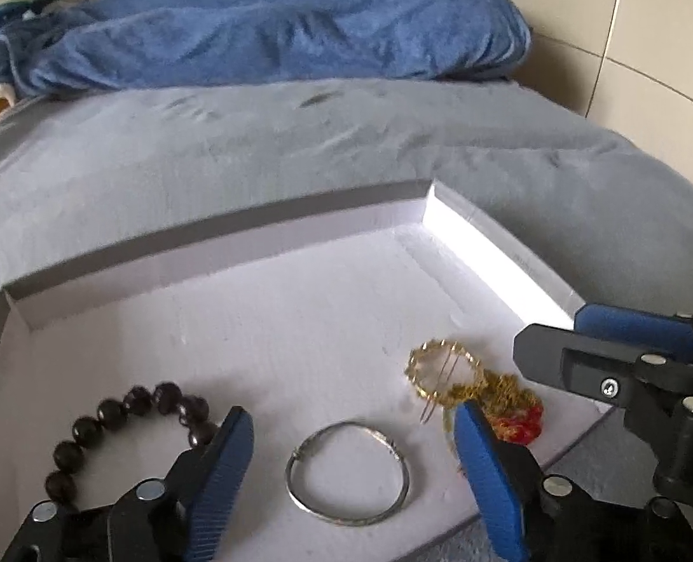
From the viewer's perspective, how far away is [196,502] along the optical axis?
6.9 cm

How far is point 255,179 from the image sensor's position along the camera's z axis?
0.338 metres

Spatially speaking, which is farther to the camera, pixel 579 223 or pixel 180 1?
pixel 180 1

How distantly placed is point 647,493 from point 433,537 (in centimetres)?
11.6

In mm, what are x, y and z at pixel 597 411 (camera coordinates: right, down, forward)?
(132, 66, 166)

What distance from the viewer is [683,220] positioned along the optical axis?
382 mm

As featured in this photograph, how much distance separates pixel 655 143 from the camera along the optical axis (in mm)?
966

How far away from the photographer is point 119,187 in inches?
12.72

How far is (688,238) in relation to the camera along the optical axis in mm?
344

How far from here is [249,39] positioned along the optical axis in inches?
28.60

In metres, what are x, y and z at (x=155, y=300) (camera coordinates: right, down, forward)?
(-0.110, 0.009, 0.206)

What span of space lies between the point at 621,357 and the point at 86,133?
64.1 centimetres

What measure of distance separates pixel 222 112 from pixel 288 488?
505mm

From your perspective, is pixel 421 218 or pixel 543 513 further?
pixel 421 218

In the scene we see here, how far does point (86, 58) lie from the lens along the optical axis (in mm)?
617

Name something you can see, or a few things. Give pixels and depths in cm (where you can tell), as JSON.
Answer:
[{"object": "grey bed", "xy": [229, 161], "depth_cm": 36.6}, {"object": "silver bangle", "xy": [348, 482]}]

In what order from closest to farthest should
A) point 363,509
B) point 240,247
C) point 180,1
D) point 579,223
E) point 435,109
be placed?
point 363,509 → point 240,247 → point 579,223 → point 435,109 → point 180,1

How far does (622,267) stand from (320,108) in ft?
1.418
